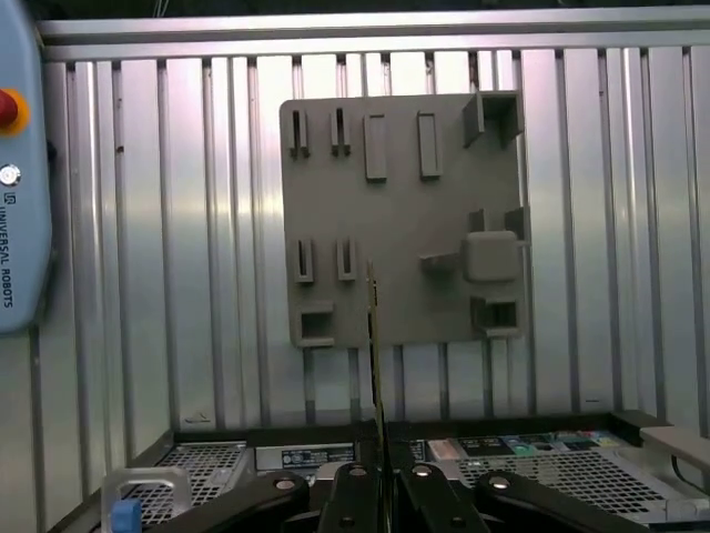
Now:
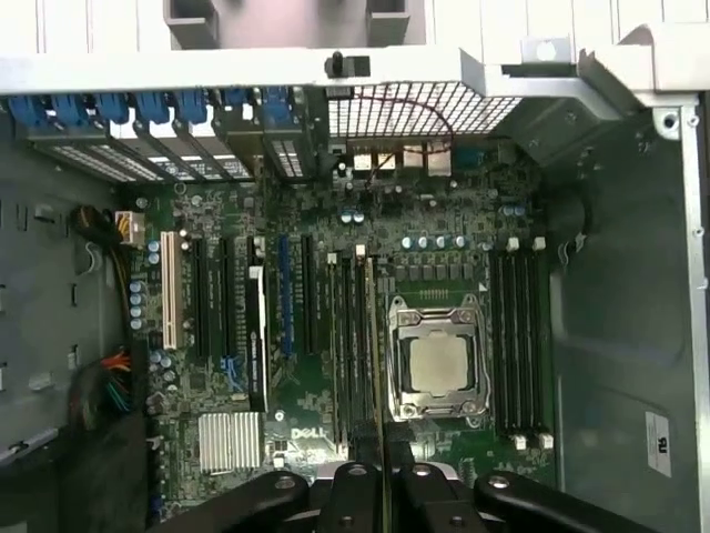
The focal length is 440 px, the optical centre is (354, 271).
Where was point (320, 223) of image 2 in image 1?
hidden
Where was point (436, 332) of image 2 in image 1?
out of view
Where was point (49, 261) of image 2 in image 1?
out of view
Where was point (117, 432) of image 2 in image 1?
out of view
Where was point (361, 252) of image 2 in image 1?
out of view
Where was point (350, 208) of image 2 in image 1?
hidden
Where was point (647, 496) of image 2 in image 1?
out of view
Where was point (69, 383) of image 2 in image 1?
out of view
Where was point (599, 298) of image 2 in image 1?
out of view
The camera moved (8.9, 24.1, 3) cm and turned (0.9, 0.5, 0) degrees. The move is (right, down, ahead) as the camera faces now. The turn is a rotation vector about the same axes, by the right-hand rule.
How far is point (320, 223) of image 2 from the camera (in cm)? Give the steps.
In image 1: hidden, so can't triangulate
Depth ~ 33.9 cm
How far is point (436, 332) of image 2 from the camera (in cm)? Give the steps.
In image 1: out of view, so can't triangulate
Depth ~ 33.4 cm
